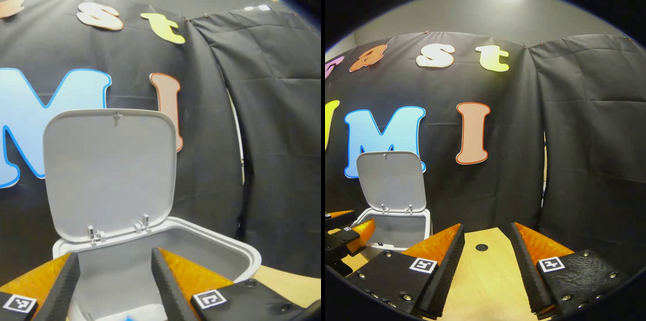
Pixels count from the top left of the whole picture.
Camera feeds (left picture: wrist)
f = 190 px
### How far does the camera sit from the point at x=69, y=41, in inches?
Roughly 15.9 in

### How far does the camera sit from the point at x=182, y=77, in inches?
Roughly 28.3 in

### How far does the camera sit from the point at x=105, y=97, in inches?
Roughly 18.6 in

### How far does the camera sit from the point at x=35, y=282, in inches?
Roughly 2.6 in

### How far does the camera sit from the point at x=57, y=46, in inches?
Roughly 15.1 in

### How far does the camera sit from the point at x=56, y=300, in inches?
Roughly 2.2 in

